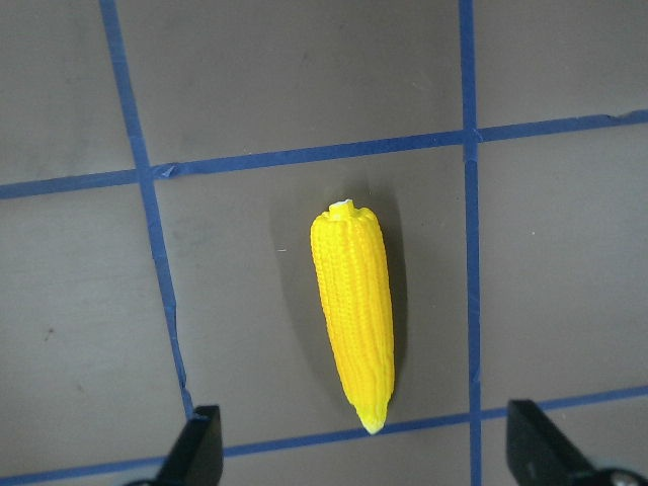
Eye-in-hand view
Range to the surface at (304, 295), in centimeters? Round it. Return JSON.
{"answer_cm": 37}
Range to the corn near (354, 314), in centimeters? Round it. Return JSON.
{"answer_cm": 33}
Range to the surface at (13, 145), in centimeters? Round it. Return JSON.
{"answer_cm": 32}
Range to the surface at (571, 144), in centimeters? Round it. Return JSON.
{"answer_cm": 35}
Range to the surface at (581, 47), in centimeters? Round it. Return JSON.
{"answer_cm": 33}
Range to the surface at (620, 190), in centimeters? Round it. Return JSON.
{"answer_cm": 36}
